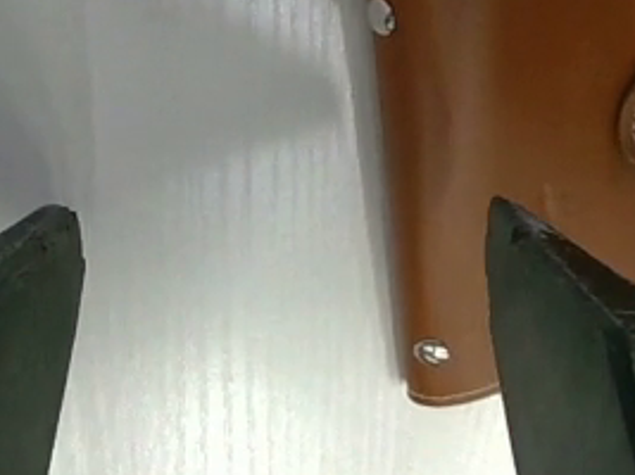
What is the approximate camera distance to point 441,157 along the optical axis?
167 millimetres

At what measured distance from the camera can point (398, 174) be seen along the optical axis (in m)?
0.17

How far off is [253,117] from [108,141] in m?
0.03

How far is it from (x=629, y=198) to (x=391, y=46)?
64mm

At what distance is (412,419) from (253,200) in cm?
7.3

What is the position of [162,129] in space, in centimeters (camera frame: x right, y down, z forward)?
(-2.6, -1.8, 15.4)

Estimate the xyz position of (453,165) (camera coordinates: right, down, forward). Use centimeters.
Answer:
(2.4, -1.3, 16.8)

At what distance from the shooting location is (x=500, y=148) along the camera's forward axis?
0.17m

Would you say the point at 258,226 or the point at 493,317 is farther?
the point at 258,226

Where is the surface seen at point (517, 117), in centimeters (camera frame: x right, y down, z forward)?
(3.6, -2.2, 16.8)

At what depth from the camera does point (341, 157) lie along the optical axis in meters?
0.17

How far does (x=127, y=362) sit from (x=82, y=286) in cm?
2.8

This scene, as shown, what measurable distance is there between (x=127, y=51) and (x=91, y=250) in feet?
0.12

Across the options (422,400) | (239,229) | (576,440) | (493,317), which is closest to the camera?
(576,440)

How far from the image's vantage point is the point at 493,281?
0.475 ft

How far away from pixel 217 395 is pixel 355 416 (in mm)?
35

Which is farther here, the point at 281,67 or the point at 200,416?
the point at 200,416

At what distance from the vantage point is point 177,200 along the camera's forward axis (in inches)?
6.38

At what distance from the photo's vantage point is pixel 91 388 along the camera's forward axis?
0.17 meters

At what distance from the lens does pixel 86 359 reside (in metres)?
0.17

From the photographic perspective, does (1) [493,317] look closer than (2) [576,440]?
No

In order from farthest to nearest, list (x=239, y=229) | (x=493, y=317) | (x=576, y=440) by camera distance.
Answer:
(x=239, y=229)
(x=493, y=317)
(x=576, y=440)

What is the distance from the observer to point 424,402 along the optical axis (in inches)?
7.94
